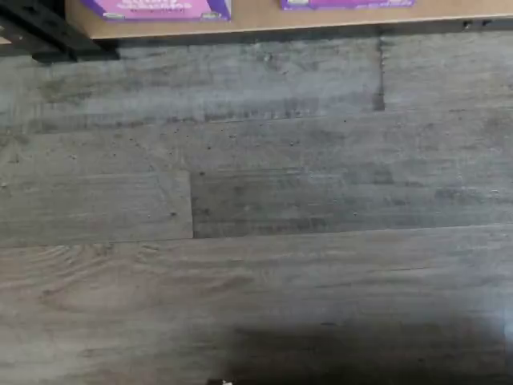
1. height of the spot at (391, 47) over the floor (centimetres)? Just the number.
0.0
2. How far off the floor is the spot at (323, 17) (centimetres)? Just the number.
6.9
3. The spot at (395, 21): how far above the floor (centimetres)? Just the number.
6.2
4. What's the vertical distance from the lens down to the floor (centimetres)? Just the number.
58.9
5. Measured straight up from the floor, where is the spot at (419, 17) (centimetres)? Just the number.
6.4
